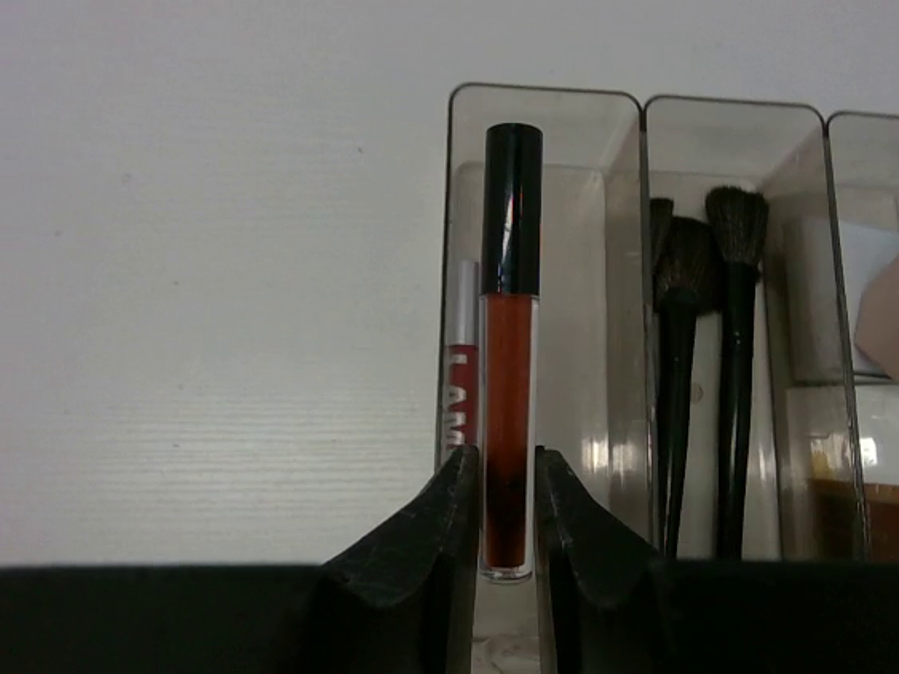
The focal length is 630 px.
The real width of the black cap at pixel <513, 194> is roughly 0.012 m.
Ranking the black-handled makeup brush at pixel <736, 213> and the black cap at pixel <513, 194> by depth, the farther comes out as the black-handled makeup brush.
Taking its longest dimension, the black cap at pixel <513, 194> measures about 0.035 m.
